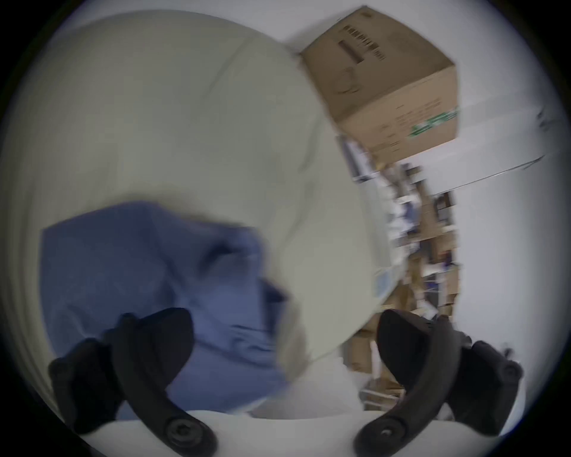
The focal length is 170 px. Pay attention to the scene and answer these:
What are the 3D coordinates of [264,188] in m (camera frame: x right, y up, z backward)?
(-0.030, 0.058, -0.232)

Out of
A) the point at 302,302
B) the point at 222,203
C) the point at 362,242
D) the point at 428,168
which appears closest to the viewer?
the point at 222,203

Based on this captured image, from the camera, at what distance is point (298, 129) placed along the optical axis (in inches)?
12.73

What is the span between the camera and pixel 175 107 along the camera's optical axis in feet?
0.498

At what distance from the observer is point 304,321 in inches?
9.43

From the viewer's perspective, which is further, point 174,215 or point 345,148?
point 345,148

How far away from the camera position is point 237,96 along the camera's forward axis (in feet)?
0.738

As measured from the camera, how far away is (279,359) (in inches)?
7.67

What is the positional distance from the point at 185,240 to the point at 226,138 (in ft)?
0.489

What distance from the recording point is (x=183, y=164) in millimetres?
159

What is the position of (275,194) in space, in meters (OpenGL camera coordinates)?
(-0.015, 0.052, -0.244)

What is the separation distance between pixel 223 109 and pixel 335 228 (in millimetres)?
302

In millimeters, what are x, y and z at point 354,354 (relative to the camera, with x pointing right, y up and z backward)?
(608, -1104, -1138)

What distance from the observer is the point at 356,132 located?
0.526 metres

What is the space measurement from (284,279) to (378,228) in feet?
1.218

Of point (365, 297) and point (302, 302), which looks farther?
point (365, 297)

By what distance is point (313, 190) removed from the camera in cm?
31.4

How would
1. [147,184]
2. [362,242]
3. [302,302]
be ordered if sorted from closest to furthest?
1. [147,184]
2. [302,302]
3. [362,242]

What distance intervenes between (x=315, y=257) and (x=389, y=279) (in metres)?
0.422

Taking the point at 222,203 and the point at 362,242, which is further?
the point at 362,242

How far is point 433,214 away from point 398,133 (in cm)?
99.0

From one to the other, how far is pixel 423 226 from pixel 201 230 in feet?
4.884

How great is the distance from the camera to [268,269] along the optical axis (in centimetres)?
21.3
